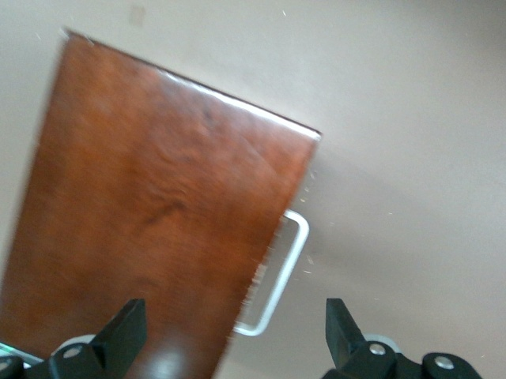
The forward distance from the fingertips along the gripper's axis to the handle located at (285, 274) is 349 mm.
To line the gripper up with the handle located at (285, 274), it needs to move 61 mm right.
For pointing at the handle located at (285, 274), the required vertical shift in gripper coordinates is down.
